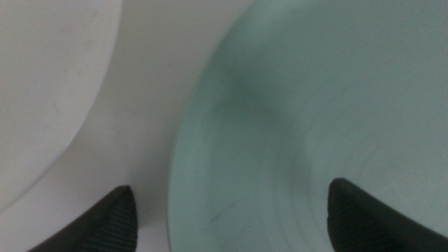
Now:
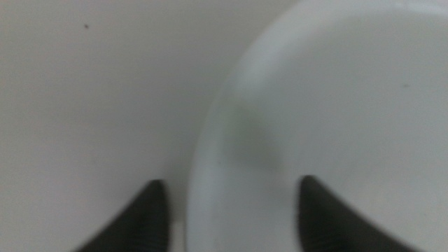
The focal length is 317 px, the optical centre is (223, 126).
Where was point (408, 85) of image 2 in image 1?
out of view
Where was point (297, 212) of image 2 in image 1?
on the gripper
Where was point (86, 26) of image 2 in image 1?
out of view
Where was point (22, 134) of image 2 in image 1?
out of view
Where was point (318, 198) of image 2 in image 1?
on the gripper
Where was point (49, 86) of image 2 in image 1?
out of view
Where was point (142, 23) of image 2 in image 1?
out of view
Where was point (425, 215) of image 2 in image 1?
out of view
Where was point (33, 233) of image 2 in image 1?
out of view
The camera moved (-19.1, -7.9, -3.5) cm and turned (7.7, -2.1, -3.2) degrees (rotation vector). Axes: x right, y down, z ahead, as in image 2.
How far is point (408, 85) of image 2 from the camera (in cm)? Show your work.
Match in image 1: out of view, so can't triangulate
Estimated depth ≈ 15.5 cm
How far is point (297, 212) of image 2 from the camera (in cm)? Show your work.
Match in image 1: it moves with the camera, so can't triangulate
Estimated depth ≈ 10.7 cm
